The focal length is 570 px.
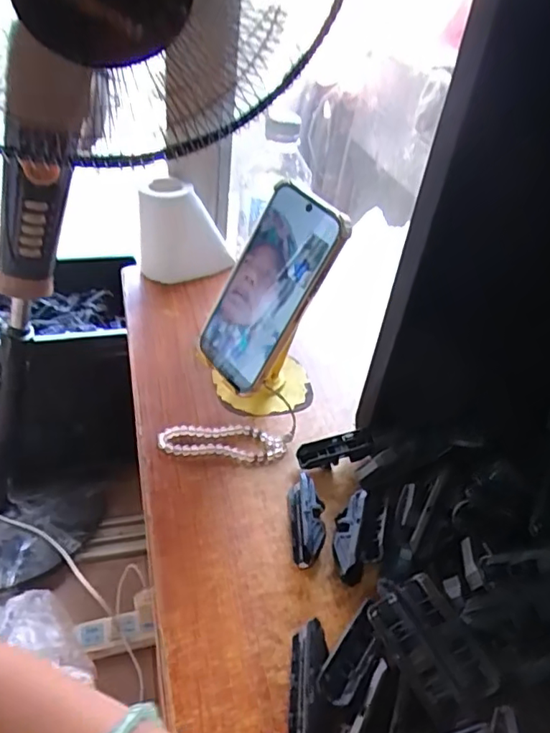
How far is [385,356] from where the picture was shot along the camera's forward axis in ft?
1.435

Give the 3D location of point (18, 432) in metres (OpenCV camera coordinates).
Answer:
(-0.464, 0.119, 1.030)

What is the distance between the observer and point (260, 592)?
374 millimetres

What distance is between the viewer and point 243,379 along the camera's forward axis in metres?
0.474

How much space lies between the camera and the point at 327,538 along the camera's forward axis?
40.8 centimetres

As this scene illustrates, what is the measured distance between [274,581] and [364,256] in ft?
2.421

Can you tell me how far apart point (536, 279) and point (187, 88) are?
393 mm

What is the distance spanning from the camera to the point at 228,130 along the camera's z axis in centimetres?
63.0

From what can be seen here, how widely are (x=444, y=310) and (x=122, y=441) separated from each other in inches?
31.98

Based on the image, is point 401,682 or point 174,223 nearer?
point 401,682

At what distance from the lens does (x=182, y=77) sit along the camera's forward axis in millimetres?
542

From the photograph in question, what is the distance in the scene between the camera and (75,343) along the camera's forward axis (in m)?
0.949

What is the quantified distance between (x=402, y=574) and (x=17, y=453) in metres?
0.885

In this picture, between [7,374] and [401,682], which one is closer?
[401,682]

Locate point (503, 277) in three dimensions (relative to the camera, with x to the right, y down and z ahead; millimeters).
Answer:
(176, -69, 437)

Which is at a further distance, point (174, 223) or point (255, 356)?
point (174, 223)

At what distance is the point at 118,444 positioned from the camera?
1.102 metres

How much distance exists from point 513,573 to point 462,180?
242 mm

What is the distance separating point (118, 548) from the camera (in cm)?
102.7

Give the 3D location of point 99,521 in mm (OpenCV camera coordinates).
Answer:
(-330, 292, 1071)

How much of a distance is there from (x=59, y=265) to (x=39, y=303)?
0.110 metres

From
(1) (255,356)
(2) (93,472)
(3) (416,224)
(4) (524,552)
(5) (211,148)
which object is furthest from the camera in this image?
(2) (93,472)

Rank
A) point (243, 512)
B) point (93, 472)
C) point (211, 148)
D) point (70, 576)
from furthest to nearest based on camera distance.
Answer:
1. point (93, 472)
2. point (70, 576)
3. point (211, 148)
4. point (243, 512)
